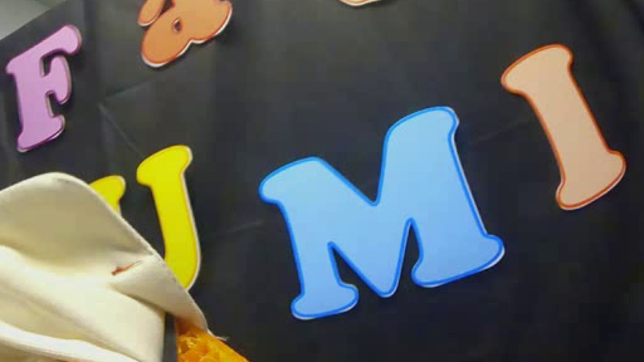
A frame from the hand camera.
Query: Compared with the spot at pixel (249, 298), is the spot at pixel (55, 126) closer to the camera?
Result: No
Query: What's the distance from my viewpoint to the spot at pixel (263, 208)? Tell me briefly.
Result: Depth: 64.2 centimetres.
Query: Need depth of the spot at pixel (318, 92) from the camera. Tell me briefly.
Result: It's roughly 65.8 centimetres from the lens.
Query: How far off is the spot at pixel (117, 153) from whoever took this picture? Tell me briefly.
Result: The camera is 70.3 centimetres from the spot at pixel (117, 153).
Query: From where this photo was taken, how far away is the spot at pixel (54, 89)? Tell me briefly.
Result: About 75.6 centimetres.
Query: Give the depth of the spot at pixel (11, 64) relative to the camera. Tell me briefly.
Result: It's about 79.5 centimetres away.
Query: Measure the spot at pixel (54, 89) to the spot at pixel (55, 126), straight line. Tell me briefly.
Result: Best guess: 11.0 centimetres.
